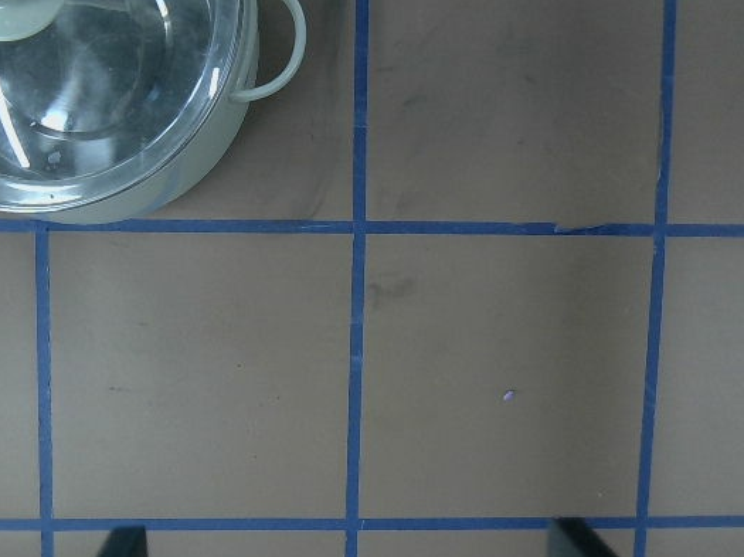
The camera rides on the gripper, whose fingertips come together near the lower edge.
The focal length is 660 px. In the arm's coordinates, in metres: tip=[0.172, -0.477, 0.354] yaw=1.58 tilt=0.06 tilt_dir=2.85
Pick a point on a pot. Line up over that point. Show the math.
Pot: at (53, 87)
Going straight down, the gripper lands at: (303, 351)
Offset right in the picture ~ -0.152 m
Offset up in the picture ~ 0.178 m
Picture right, in the arm's axes = (cos(yaw), sin(yaw)) = (cos(1.58), sin(1.58)) = (-0.009, 1.000)
Picture up, in the arm's axes = (-sin(yaw), cos(yaw)) = (-1.000, -0.009)
Move = offset right * picture right + offset up * picture up = -0.152 * (-0.009, 1.000) + 0.178 * (-1.000, -0.009) = (-0.177, -0.154) m
Goal = tip + move = (0.172, -0.477) + (-0.177, -0.154) = (-0.005, -0.631) m
Length of the move = sqrt((-0.177)**2 + (-0.154)**2) = 0.235 m
Lined up before moving (within 0.02 m)? 0.235 >= 0.02, so no
